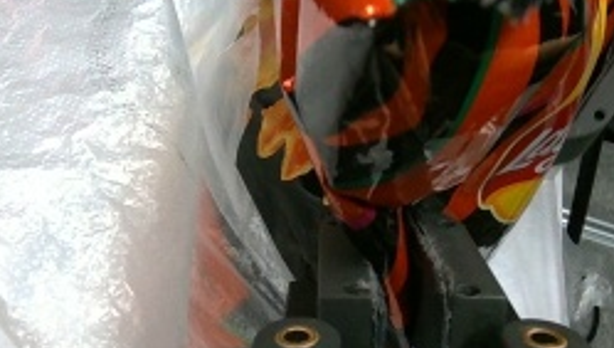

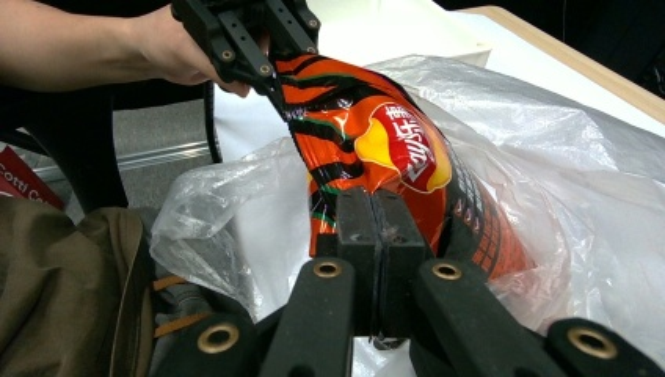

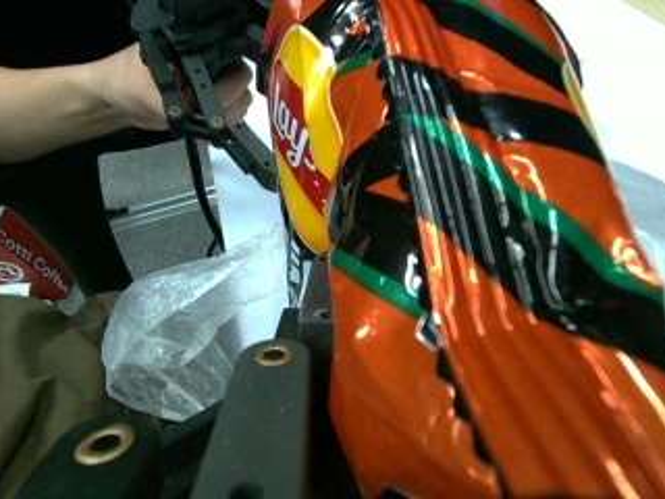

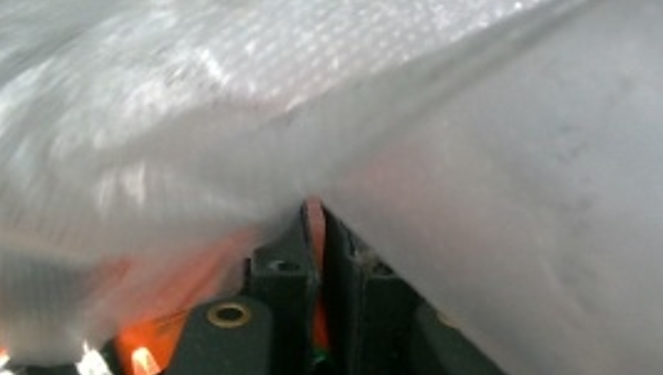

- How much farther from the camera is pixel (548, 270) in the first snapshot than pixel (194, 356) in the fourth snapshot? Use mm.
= 217
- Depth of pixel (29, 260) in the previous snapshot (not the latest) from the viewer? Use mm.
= 1149
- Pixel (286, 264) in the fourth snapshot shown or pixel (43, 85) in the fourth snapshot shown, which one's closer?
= pixel (286, 264) in the fourth snapshot shown
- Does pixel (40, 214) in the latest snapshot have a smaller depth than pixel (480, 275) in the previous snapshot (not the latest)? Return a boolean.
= false
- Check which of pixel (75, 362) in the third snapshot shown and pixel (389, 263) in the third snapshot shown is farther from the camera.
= pixel (75, 362) in the third snapshot shown
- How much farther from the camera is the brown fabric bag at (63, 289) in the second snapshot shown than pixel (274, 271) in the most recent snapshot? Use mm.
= 205
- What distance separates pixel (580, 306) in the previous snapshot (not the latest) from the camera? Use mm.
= 58
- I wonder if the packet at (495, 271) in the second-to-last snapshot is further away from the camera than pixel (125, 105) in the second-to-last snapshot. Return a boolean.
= false
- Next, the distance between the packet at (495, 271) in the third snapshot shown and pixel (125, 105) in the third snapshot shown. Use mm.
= 324
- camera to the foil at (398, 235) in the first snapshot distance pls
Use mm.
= 93
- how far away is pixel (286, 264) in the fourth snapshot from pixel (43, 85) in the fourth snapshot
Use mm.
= 116
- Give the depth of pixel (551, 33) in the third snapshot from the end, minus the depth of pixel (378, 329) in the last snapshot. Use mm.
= 1245
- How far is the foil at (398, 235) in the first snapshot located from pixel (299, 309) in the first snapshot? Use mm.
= 21
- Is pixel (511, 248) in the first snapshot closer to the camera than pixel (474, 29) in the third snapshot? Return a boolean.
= false
